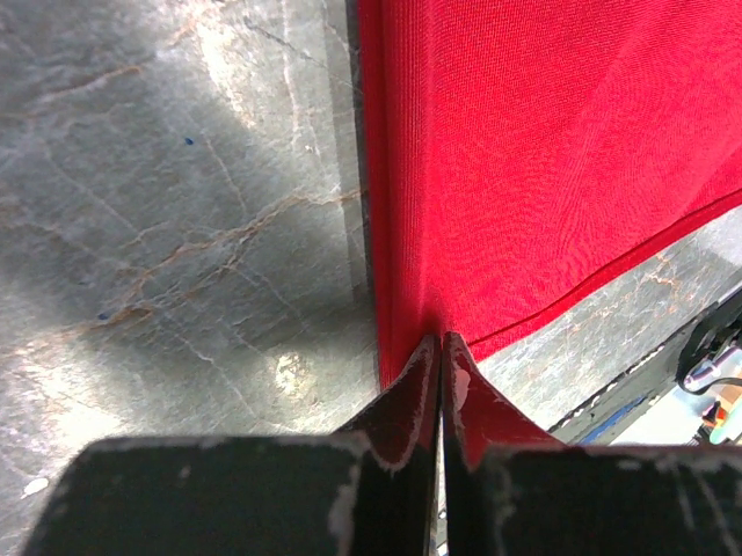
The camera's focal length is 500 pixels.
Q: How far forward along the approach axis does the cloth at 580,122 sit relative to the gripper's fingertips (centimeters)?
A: 4.0 cm.
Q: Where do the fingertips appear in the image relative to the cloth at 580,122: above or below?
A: Below.
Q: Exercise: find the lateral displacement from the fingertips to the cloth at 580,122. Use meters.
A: Right: 0.039 m.
